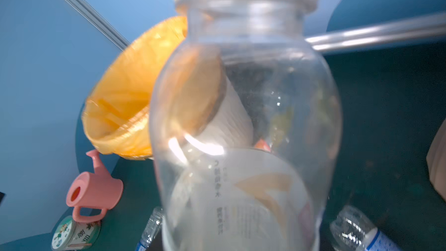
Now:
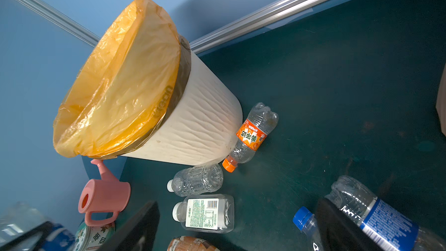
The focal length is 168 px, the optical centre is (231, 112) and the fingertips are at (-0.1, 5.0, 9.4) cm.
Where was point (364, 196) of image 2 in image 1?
[366, 226]
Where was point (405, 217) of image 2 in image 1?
[400, 248]
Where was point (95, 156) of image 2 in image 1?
[127, 156]
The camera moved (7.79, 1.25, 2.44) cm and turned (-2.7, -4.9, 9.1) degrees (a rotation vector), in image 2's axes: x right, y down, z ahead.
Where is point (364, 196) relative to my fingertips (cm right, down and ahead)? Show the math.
In image 1: (366, 226)
Lens distortion: small
Without the rotation = (366, 226) rotated by (2.7, 4.9, -9.1) degrees = (404, 199)
Disparity in x = 404 - 364 = 40 px
Pixels from centre = 404 - 231 = 173 px
Depth = (focal length * move right - pixels from centre * move ahead) / disparity = (168 * 7.79 - 173 * 2.44) / 40 = (1308.72 - 422.12) / 40 = 886.6 / 40 = 22.2 cm
Right of the camera ~ 17.6 cm
Down from the camera ~ 10.5 cm
From the fingertips = (right, down, depth) - fingertips = (17.6, 10.5, 22.2) - (-0.1, 5.0, 9.4) = (17.7, 5.5, 12.8) cm
Is that point where the fingertips would close? no
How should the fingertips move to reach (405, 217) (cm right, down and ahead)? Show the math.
In image 1: (400, 248)
Lens distortion: small
Without the rotation = (400, 248) rotated by (2.7, 4.9, -9.1) degrees = (446, 217)
Disparity in x = 446 - 405 = 41 px
Pixels from centre = 446 - 231 = 215 px
Depth = (focal length * move right - pixels from centre * move ahead) / disparity = (168 * 7.79 - 215 * 2.44) / 41 = (1308.72 - 524.6) / 41 = 784.12 / 41 = 19.1 cm
Right of the camera ~ 19.8 cm
Down from the camera ~ 11.2 cm
From the fingertips = (right, down, depth) - fingertips = (19.8, 11.2, 19.1) - (-0.1, 5.0, 9.4) = (19.9, 6.2, 9.7) cm
Is that point where the fingertips would close? no
